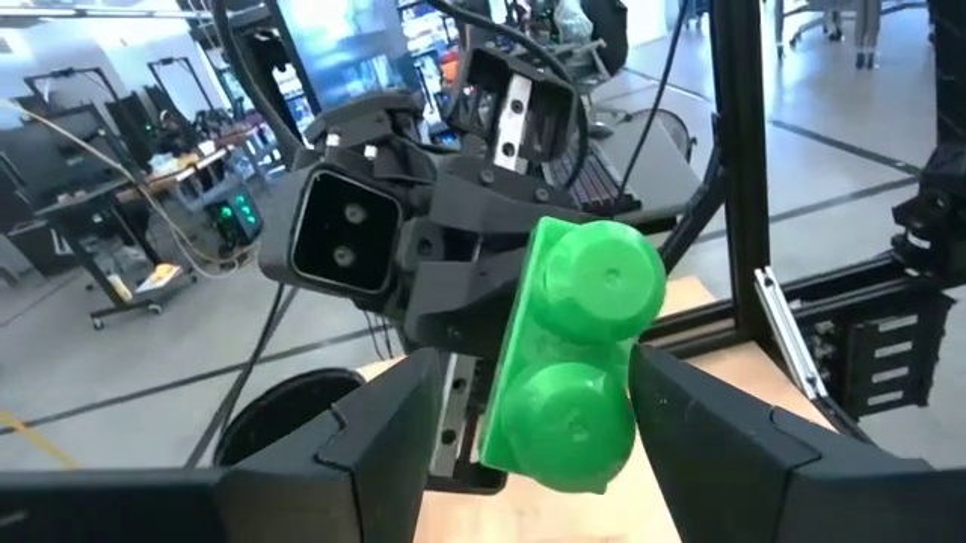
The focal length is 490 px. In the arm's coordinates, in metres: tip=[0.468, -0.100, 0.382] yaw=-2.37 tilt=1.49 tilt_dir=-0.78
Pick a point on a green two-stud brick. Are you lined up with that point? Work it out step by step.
Green two-stud brick: pixel (574, 355)
Where the gripper would land, going straight down: (532, 361)
Offset right in the picture: about 0.010 m
Offset up in the picture: about 0.000 m
Picture right, in the arm's axes = (cos(yaw), sin(yaw)) = (cos(-2.37), sin(-2.37)) = (-0.717, -0.697)
Picture up, in the arm's axes = (-sin(yaw), cos(yaw)) = (0.697, -0.717)
Move = offset right * picture right + offset up * picture up = 0.010 * (-0.717, -0.697) + 0.000 * (0.697, -0.717) = (-0.007, -0.007) m
Target = tip + move = (0.468, -0.100) + (-0.007, -0.007) = (0.461, -0.107) m
Length of the move = sqrt((-0.007)^2 + (-0.007)^2) = 0.010 m
Lined up (within 0.02 m)? 0.010 < 0.02, so yes
